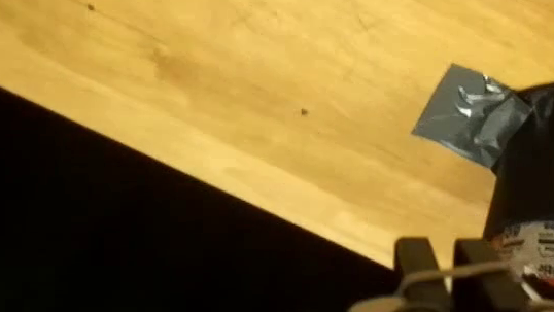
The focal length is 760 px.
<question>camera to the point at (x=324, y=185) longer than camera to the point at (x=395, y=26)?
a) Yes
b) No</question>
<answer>a</answer>
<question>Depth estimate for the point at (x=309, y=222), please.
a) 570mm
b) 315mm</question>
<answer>a</answer>
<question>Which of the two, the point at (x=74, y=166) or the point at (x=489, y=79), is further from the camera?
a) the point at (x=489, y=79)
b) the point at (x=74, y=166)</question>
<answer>b</answer>
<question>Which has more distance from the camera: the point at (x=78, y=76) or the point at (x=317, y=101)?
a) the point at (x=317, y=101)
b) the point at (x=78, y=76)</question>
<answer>b</answer>
